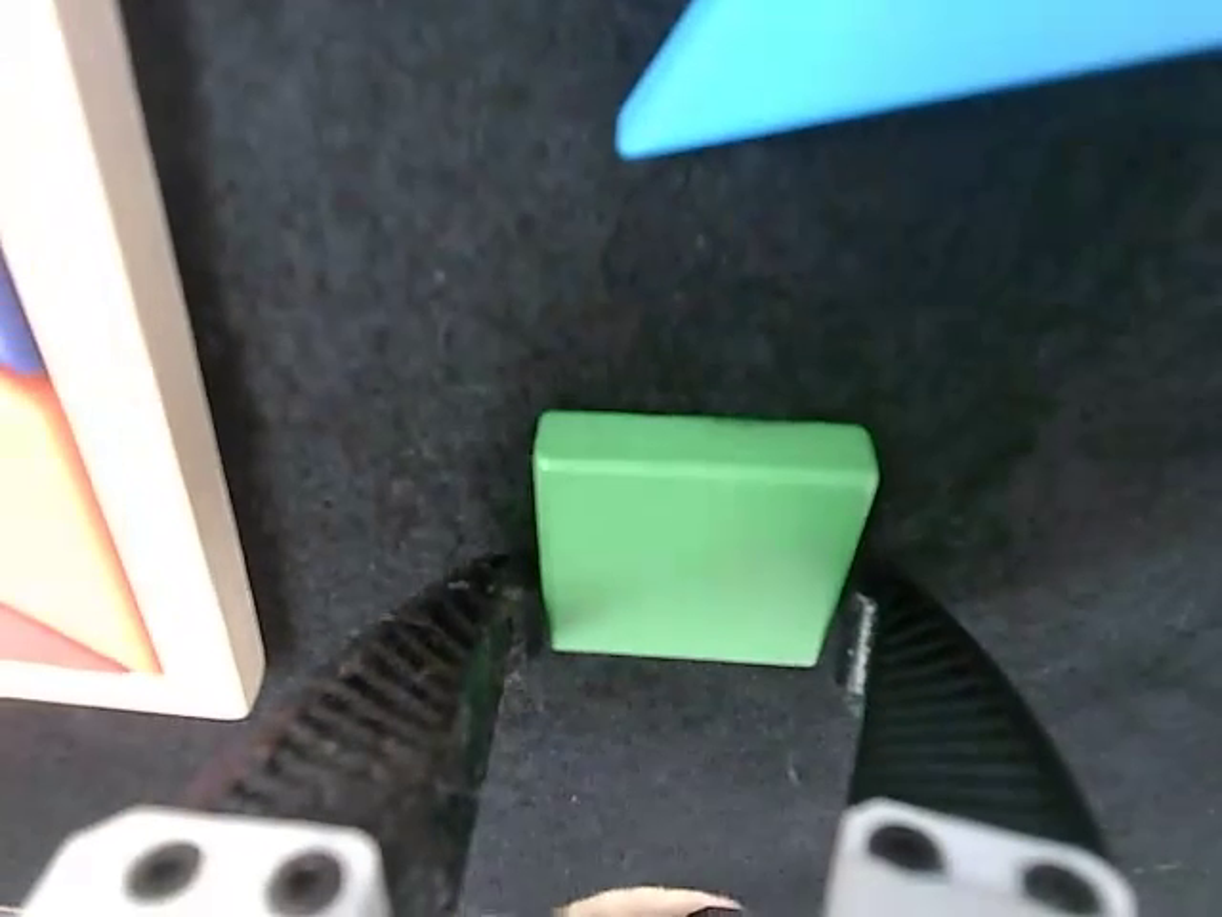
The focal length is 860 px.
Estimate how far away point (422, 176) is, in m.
0.085
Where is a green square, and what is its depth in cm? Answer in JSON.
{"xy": [705, 537], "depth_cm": 10.9}
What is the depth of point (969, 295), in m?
0.093
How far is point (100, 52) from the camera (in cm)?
7.5
